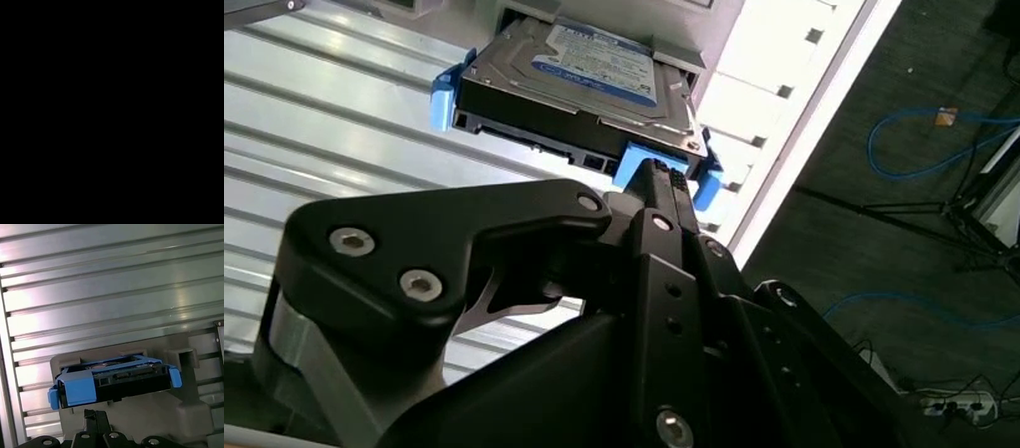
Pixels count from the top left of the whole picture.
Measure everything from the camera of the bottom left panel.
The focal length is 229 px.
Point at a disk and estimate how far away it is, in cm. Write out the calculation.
Pixel: (114, 383)
Opposite edges: (49, 391), (176, 368)
Size in the image = sqrt((176 - 49)^2 + (391 - 368)^2) = 129 px
Actual size ≈ 11.2 cm
Depth = focal length * actual size / size in the image = 229 * 11.2 / 129 = 19.9 cm
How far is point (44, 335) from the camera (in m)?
0.360
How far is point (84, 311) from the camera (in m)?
0.360
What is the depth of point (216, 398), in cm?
35.8
